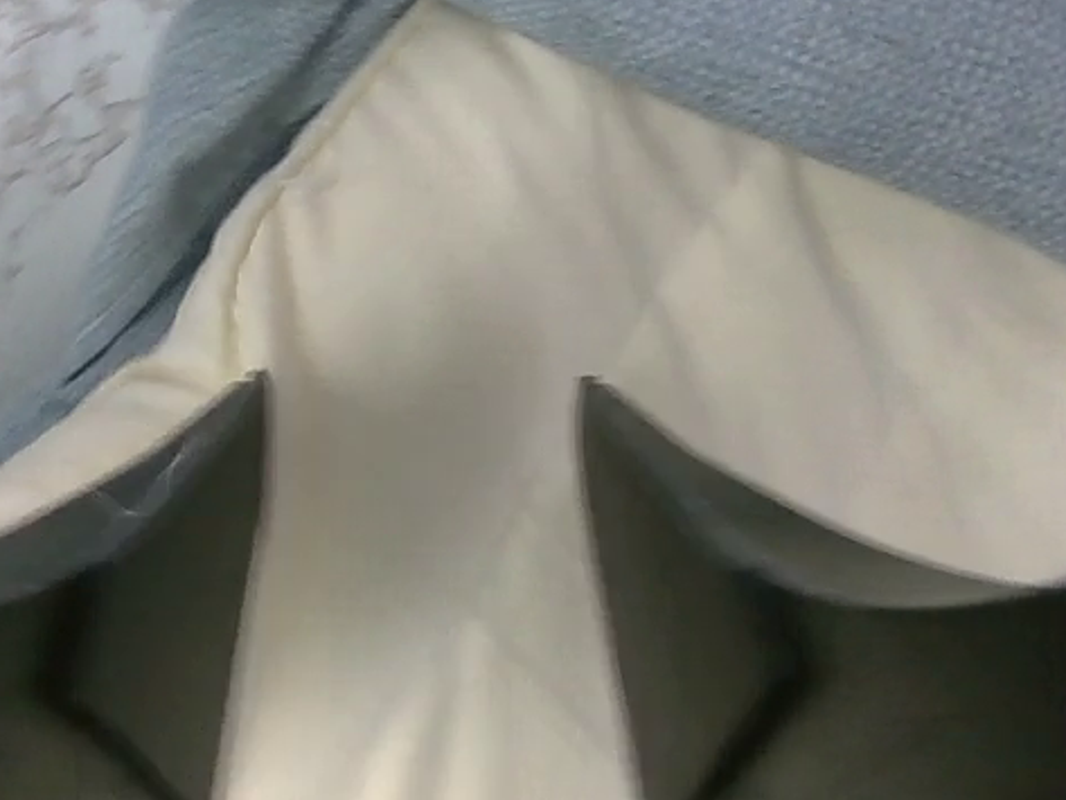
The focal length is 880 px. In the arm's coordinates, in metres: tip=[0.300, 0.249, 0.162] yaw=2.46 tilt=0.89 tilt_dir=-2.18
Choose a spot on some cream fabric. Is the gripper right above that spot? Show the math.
Cream fabric: at (494, 226)
Where the gripper would land: (443, 381)
Gap right in the picture ~ 0.012 m
Gap up in the picture ~ 0.034 m
Picture right, in the arm's axes = (cos(yaw), sin(yaw)) = (cos(2.46), sin(2.46)) = (-0.777, 0.630)
Picture up, in the arm's axes = (-sin(yaw), cos(yaw)) = (-0.630, -0.777)
Move = gap right * picture right + gap up * picture up = 0.012 * (-0.777, 0.630) + 0.034 * (-0.630, -0.777) = (-0.031, -0.019) m
Target = tip + move = (0.300, 0.249) + (-0.031, -0.019) = (0.269, 0.230) m
Length of the move = sqrt((-0.031)**2 + (-0.019)**2) = 0.036 m
Lined up (within 0.02 m)? 0.036 >= 0.02, so no
